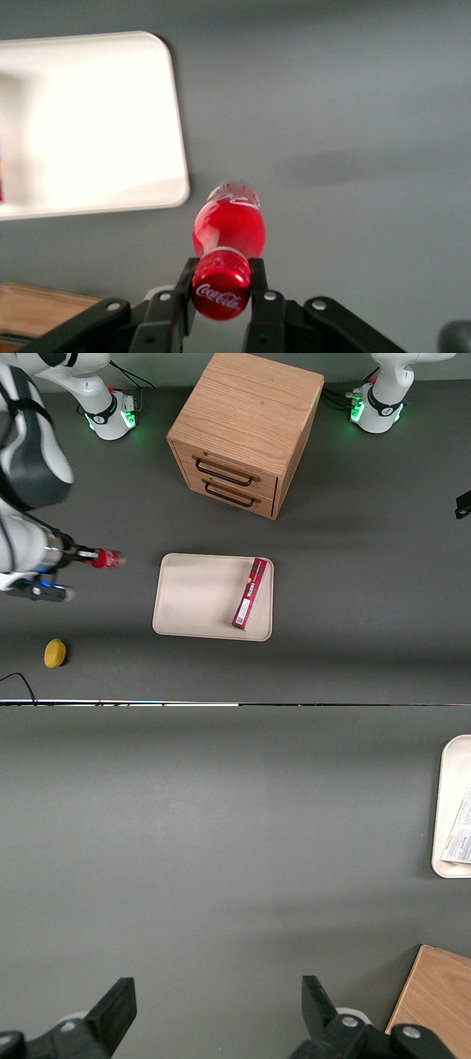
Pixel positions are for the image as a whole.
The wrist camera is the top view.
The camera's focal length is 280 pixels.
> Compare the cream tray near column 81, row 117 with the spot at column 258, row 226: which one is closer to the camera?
The spot at column 258, row 226
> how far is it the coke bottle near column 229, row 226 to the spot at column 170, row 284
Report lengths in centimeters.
42.6 cm
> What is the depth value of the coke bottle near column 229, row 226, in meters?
0.173 m
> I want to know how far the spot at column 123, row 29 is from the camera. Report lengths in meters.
0.394 m
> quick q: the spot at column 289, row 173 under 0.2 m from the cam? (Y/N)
N
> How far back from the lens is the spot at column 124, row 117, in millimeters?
432 mm
